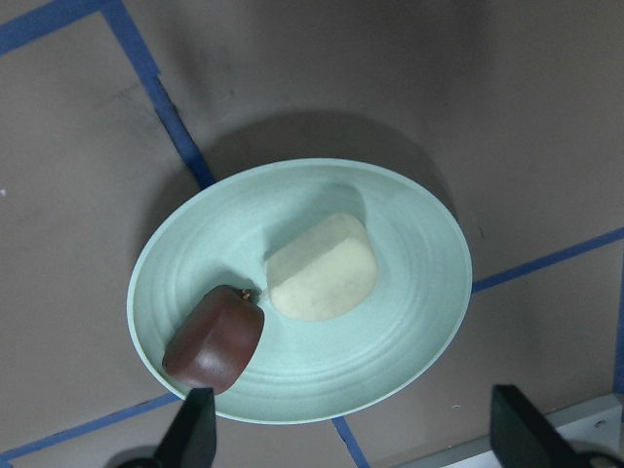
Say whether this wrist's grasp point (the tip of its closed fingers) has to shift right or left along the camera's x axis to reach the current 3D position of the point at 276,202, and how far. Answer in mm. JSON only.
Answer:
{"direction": "left", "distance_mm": 34}

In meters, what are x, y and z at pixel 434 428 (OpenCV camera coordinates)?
(0.103, 0.170, 0.392)

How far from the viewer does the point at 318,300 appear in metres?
0.24

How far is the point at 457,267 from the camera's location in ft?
0.88

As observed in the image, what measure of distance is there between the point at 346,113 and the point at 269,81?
0.138 feet

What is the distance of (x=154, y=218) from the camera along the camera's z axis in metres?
0.24

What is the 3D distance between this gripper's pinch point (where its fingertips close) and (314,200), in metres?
0.12

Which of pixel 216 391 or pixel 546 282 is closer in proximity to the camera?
pixel 216 391

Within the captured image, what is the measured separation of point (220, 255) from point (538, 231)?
0.20 meters

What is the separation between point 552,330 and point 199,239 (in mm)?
273

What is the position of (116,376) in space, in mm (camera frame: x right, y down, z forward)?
(-134, 97, 302)

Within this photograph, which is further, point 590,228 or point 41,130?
point 590,228

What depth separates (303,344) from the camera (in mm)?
308

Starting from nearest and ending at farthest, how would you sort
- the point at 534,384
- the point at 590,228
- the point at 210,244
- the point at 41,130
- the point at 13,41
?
the point at 13,41, the point at 41,130, the point at 210,244, the point at 590,228, the point at 534,384

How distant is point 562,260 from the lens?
0.31 m

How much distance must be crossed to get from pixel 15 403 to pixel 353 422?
24.6cm

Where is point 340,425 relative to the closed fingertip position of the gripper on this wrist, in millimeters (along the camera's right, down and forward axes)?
(8, 99, 208)

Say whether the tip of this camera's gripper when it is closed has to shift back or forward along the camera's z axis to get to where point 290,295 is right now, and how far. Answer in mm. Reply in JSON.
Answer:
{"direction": "forward", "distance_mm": 75}

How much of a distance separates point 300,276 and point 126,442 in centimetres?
22.1

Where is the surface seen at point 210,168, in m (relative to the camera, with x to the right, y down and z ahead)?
(-0.055, -0.034, 0.234)

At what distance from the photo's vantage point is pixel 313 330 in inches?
11.89

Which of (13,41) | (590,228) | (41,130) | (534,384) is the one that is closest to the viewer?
(13,41)

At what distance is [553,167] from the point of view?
10.47 inches

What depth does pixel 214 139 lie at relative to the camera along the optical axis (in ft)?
0.74

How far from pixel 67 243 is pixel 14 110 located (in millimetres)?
73

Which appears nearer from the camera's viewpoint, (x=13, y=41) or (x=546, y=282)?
(x=13, y=41)

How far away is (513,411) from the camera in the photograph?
128 millimetres
